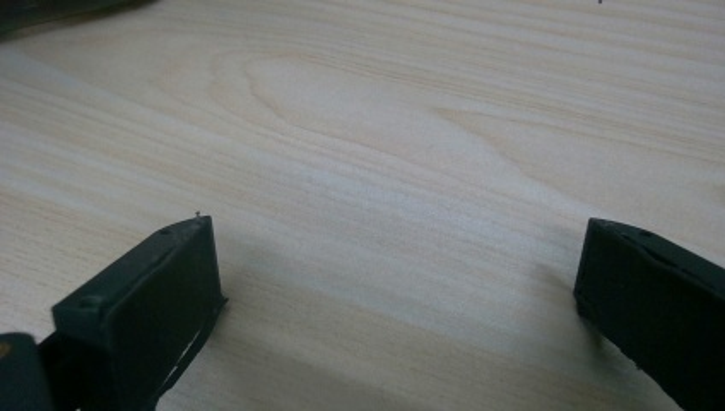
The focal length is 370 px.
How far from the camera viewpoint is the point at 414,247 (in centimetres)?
10.3

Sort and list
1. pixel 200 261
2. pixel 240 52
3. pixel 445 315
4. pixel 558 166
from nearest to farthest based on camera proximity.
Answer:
pixel 200 261, pixel 445 315, pixel 558 166, pixel 240 52

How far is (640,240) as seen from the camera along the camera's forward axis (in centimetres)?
7.0

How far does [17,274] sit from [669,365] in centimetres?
15.2

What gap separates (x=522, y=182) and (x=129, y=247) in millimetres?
116

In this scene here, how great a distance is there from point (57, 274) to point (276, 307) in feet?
0.20

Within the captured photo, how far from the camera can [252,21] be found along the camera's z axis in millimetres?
147

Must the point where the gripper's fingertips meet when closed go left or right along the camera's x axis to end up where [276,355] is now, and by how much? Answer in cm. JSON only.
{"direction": "left", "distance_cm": 3.0}

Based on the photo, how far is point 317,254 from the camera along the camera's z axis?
102mm

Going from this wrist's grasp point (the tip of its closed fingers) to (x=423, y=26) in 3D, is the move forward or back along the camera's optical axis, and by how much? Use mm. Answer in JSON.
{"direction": "forward", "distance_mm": 32}

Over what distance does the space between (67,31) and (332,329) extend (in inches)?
6.17

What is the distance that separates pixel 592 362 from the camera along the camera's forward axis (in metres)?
0.09

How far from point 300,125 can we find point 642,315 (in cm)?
10.2

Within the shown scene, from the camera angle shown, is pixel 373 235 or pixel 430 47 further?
pixel 430 47

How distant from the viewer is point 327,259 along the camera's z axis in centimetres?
10.2

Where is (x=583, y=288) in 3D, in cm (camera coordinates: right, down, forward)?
(5.3, 2.0, 8.8)

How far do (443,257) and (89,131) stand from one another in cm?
12.2

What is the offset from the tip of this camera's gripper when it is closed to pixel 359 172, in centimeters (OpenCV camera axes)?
(-0.9, -1.7, 0.2)

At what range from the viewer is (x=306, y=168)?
11.5 cm

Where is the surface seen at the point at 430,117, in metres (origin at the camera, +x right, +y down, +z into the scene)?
(0.023, -0.029, 0.124)

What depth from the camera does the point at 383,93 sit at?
0.13m

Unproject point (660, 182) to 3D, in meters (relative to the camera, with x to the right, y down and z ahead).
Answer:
(0.090, -0.007, 0.112)

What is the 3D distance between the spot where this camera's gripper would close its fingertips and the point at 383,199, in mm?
9

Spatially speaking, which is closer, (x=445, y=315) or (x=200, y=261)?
(x=200, y=261)

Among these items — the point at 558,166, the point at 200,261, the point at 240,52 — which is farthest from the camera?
the point at 240,52

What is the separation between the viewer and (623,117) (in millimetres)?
123
